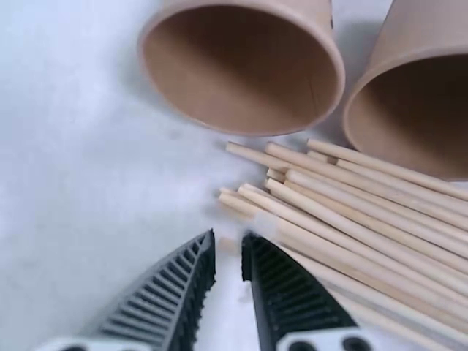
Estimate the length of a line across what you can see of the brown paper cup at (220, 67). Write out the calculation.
Actual size ≈ 7.0 cm
Edge pixels: (145, 67), (343, 67)
Size in pixels = 343 − 145 = 198 px
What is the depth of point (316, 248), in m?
0.14
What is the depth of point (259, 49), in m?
0.17
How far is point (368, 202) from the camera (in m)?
0.14
